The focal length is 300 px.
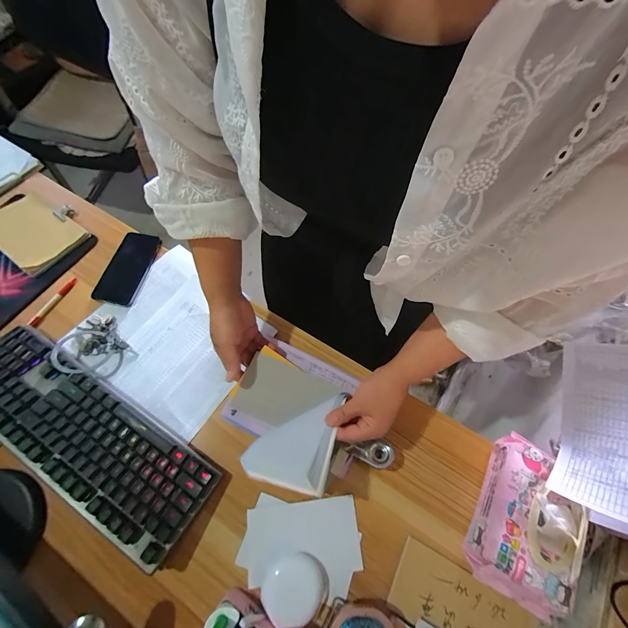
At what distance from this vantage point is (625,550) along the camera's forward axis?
0.377 metres

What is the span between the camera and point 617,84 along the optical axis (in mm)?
135

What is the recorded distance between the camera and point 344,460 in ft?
1.468

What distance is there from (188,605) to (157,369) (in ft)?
1.094

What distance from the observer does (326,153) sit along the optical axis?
1.646 ft

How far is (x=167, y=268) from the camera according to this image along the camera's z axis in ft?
1.980

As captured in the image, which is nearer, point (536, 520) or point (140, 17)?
point (140, 17)

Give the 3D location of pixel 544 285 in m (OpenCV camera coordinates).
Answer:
(0.174, -0.022, 0.227)

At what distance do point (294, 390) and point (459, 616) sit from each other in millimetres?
368

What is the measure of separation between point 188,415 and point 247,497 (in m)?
0.157

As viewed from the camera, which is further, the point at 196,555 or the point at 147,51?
the point at 196,555

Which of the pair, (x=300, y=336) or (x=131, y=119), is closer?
(x=300, y=336)

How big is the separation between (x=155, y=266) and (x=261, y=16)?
0.528 m

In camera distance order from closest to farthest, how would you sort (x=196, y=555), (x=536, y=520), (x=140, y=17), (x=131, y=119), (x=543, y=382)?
(x=140, y=17) → (x=536, y=520) → (x=196, y=555) → (x=543, y=382) → (x=131, y=119)

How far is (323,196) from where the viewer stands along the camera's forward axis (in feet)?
1.730

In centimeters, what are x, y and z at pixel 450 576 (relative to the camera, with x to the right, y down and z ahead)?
(19.2, 36.8, 41.9)

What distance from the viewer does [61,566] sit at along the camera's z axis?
0.412 metres

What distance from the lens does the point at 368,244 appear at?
0.559m

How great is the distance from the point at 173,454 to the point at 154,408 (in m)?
0.094

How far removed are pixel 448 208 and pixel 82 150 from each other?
4.831ft

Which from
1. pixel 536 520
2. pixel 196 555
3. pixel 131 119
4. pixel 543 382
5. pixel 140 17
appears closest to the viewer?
pixel 140 17

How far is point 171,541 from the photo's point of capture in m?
0.385

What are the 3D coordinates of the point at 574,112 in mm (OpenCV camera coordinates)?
(129, -100, 148)
